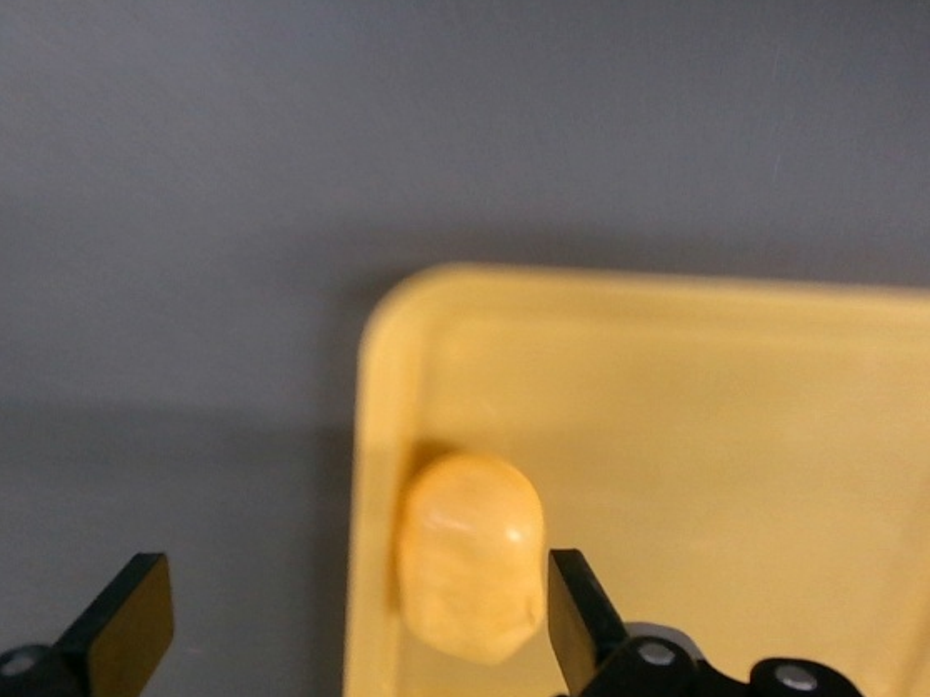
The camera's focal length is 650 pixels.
### For a straight-on approach to the tray at column 695, row 426, what lateral and vertical repositioning does the gripper need first?
[a] right 137 mm and up 19 mm
[b] left 137 mm and up 19 mm
[a] right 137 mm and up 19 mm

### The tray at column 695, row 426: still ahead of the fingertips after they advance 200 mm in the direction they face?
[a] Yes
[b] No
[b] No

